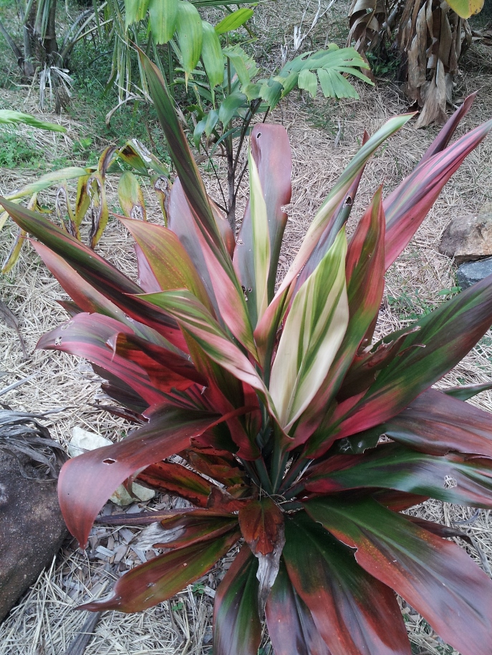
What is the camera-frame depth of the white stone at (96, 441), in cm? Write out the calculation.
Edges: (73, 427), (139, 501)
Physical size across the view ≈ 25.7 cm
Size in pixels = √((139 − 73)² + (501 − 427)²) = 99 px
Focal length ≈ 460 px
Distance = focal length × physical size / size in pixels = 460 × 25.7 / 99 = 119.4 cm
